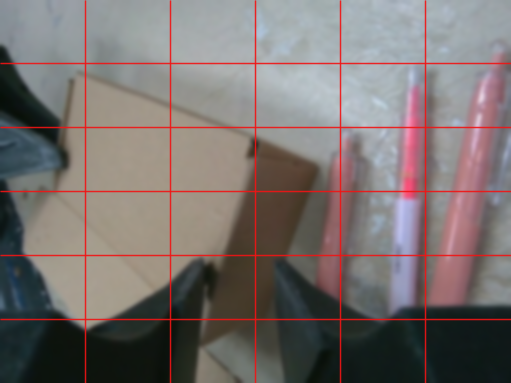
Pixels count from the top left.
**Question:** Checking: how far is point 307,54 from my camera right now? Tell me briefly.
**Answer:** It's roughly 18 cm from the lens.

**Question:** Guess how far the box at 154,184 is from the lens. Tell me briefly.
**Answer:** About 18 cm from the camera.

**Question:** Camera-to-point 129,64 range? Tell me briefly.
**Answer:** That's 28 cm.

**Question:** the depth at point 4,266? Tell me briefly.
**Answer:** Looks like 47 cm.

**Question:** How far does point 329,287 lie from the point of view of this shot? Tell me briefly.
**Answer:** Close to 16 cm.

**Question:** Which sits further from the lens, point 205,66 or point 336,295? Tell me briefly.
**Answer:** Point 205,66 sits farther back.

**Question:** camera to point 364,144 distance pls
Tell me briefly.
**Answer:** Estimated at 16 cm.

